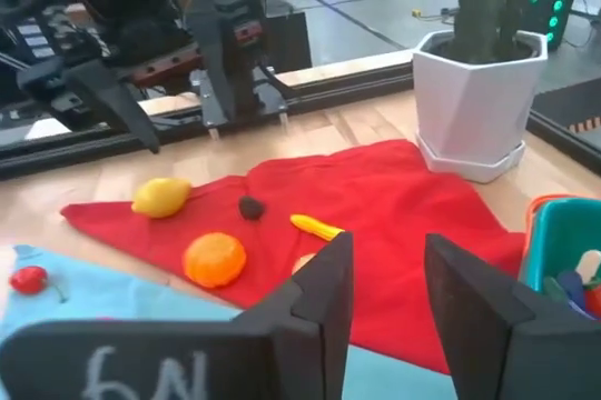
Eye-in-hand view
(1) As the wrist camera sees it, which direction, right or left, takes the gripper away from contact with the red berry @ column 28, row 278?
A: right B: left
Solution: A: right
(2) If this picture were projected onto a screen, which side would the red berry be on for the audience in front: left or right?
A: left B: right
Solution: A: left
